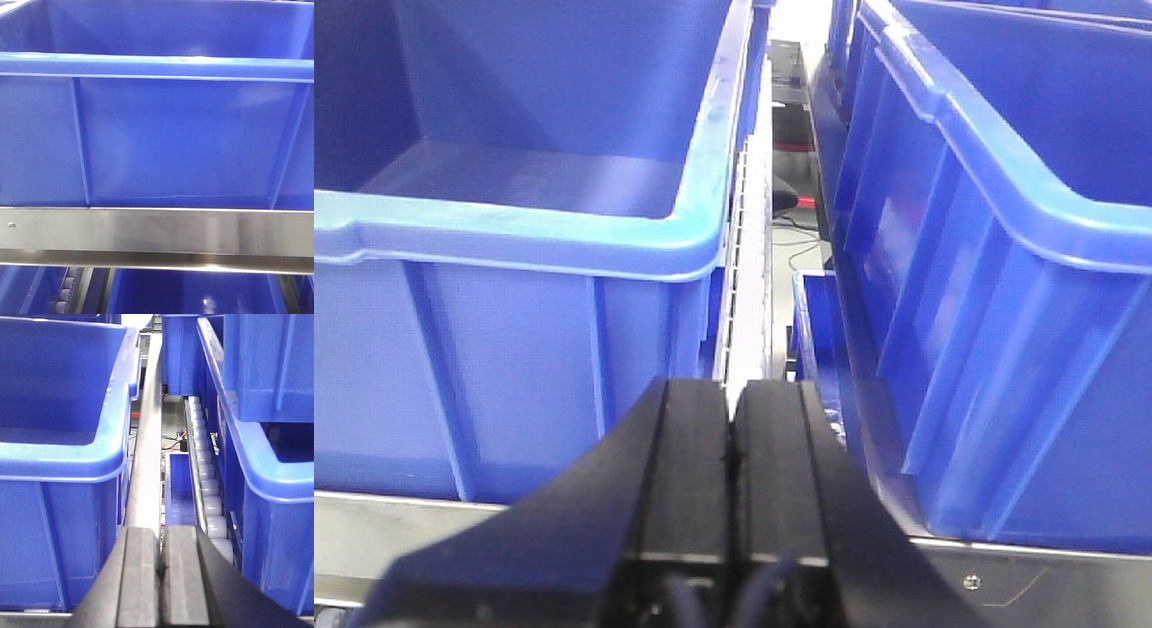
Depth to point 539,381, please.
[A] 257 millimeters [B] 166 millimeters [C] 108 millimeters
[A] 257 millimeters
Which is nearer to the camera, would you say: point 619,76 or the blue box at 511,223?
[A] the blue box at 511,223 [B] point 619,76
[A] the blue box at 511,223
what depth is point 509,137 at
[A] 612 millimeters [B] 1058 millimeters
[A] 612 millimeters
How much is the distance from point 794,555 to the blue box at 511,223?
[A] 556 millimeters [B] 307 millimeters [C] 169 millimeters [D] 1008 millimeters
[C] 169 millimeters
I need to know: is point 534,536 nearer the camera than point 958,141 is?
[A] No [B] Yes
[B] Yes
depth of point 794,555
[A] 50 millimeters [B] 73 millimeters
[B] 73 millimeters
How far is point 469,458 from where the picture was taken?
[A] 178 millimeters [B] 284 millimeters
[B] 284 millimeters
